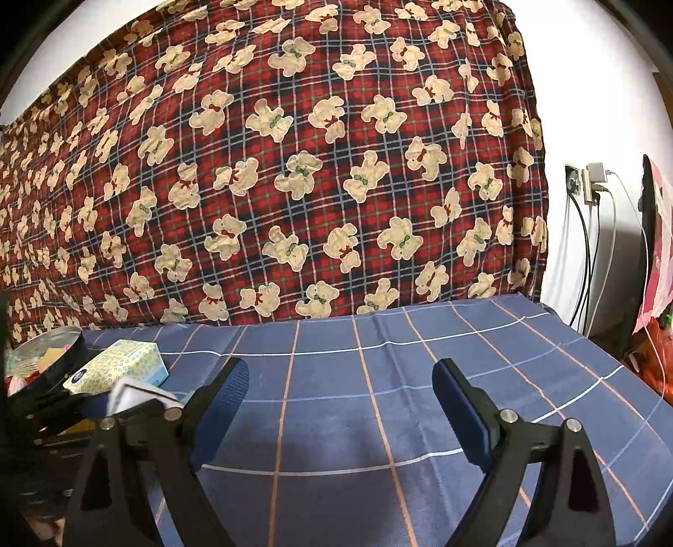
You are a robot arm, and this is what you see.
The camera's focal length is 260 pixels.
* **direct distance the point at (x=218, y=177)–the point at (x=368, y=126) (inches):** 9.8
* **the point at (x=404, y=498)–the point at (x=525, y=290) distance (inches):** 18.8
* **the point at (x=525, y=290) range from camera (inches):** 17.2
